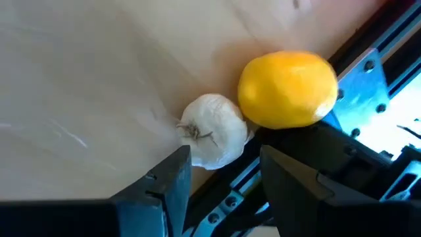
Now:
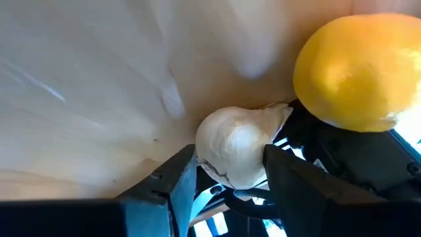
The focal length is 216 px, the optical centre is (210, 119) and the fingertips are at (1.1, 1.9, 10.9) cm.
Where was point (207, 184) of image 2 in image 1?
[204, 212]
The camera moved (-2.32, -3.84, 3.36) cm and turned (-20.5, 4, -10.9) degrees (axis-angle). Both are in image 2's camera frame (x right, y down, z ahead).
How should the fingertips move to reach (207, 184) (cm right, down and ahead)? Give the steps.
Same point in image 1: (204, 212)
Lens distortion: small
Without the rotation = (204, 212) rotated by (20.5, -4, 10.9) degrees = (181, 126)
Disparity in y = 126 - 184 = -58 px
Pixels from centre = 126 - 119 = 7 px
Depth = (focal length * move down - pixels from centre * move ahead) / disparity = (216 * (-3.84) - 7 * 3.36) / (-58) = (-829.44 - 23.52) / (-58) = -852.96 / (-58) = 14.7 cm
Right of the camera = (x - centre x) * depth / focal length = (207 - 210) * 14.7 / 216 = -0.2 cm
Down from the camera = (y - centre y) * depth / focal length = (184 - 119) * 14.7 / 216 = 4.4 cm
Offset = (right, down, depth) - fingertips = (-0.2, 4.4, 14.7) - (1.1, 1.9, 10.9) = (-1.3, 2.5, 3.8) cm
Is that point where the fingertips would close? no
